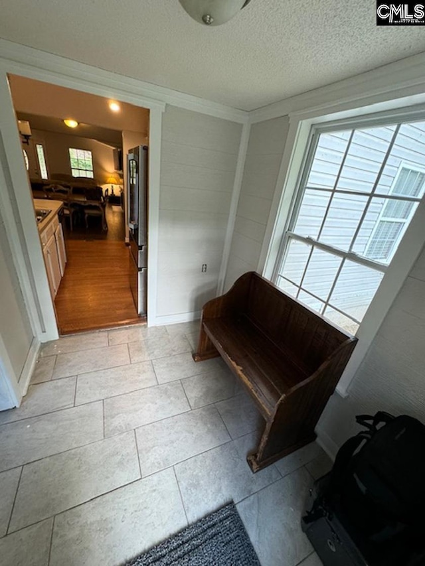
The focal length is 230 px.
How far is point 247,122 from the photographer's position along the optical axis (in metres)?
2.11

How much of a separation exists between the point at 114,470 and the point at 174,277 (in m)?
1.64

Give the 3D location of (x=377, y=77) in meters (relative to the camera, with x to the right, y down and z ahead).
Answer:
(0.83, -1.03, 1.15)

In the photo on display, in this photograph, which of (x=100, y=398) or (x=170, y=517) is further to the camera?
(x=100, y=398)

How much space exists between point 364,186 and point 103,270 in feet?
11.5

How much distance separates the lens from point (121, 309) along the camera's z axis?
272 centimetres

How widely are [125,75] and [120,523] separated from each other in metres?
2.70

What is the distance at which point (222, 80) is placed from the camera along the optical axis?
1.49 meters

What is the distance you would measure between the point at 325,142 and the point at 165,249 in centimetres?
158

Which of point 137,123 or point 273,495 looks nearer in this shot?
point 273,495

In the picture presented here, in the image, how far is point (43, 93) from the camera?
2174 mm

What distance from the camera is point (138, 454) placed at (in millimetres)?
1397

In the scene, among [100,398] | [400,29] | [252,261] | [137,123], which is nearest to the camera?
[400,29]

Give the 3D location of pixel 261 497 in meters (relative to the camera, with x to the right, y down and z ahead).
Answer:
(0.28, 1.20, 1.28)

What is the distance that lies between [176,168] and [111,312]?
1.71 m

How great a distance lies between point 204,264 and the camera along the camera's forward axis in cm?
257

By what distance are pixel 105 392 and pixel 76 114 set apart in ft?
10.8

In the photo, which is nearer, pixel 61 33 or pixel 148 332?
pixel 61 33

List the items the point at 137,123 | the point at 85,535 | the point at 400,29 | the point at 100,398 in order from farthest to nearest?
the point at 137,123, the point at 100,398, the point at 85,535, the point at 400,29

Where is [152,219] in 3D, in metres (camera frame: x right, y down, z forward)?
(-0.55, -0.58, 2.12)

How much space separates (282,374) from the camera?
1536 mm

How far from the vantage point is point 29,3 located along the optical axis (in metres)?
0.98

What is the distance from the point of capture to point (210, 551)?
3.49 ft
